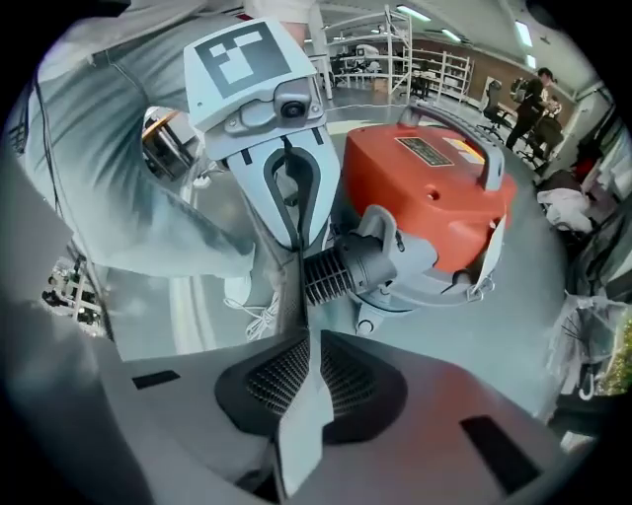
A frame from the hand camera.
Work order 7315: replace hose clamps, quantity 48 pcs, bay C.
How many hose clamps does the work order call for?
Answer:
48 pcs
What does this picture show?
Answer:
It shows a wide-angle wrist view of a gripper device and an orange-red machine with a handle in an indoor workspace, with people nearby.
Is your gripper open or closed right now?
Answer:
It looks closed or nearly closed, with the fingertips close together.
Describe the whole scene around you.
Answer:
An orange-red machine with a grey handle and a dark ribbed fitting sits on the floor of a workshop-like room. Beside it, someone in light trousers is close to a white and grey gripper device with a camera and a square marker on it. In the background there are white racks, ceiling lights and people near some chairs.
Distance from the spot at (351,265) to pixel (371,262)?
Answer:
2.0 cm
